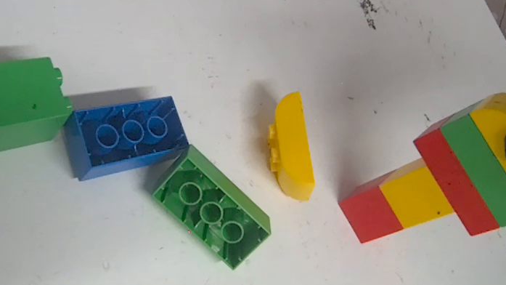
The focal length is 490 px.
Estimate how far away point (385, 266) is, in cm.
36.4
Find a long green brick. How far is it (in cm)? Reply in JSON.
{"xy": [475, 155], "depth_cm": 28.2}
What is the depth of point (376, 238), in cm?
34.9
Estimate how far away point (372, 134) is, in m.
0.421
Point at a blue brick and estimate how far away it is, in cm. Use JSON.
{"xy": [117, 137], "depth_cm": 26.4}
